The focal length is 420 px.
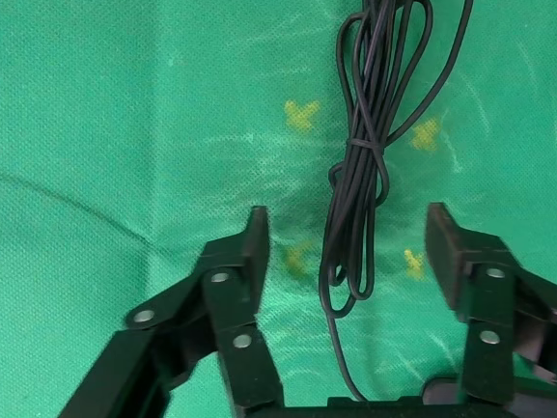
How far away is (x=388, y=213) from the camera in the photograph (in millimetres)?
180

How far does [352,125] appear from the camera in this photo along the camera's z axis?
164 millimetres

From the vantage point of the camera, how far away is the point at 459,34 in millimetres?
172

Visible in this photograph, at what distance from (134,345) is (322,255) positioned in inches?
3.62

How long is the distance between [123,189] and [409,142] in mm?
117

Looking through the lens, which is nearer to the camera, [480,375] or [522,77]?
[480,375]

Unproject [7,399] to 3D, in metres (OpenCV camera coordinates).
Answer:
(-0.102, 0.072, 0.169)

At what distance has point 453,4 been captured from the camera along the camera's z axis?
0.17 meters

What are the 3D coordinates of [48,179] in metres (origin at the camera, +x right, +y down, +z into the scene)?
(-0.082, -0.011, 0.160)

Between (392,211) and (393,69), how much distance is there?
59mm

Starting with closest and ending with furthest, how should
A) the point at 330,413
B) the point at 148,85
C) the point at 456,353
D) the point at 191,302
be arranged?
the point at 330,413
the point at 191,302
the point at 148,85
the point at 456,353

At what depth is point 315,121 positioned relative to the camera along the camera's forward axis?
169mm

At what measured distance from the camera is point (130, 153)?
162 millimetres

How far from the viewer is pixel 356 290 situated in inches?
6.86

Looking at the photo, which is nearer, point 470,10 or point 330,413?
point 330,413

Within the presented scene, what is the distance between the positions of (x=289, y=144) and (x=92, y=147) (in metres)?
0.07

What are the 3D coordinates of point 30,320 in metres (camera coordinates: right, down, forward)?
(-0.092, 0.042, 0.166)

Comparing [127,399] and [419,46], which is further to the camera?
[419,46]

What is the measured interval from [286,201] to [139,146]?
5.9 cm

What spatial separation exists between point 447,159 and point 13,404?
200 millimetres

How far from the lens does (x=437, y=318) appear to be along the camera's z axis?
7.51 inches

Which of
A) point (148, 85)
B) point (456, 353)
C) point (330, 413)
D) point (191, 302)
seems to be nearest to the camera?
point (330, 413)

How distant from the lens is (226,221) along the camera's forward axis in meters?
0.17
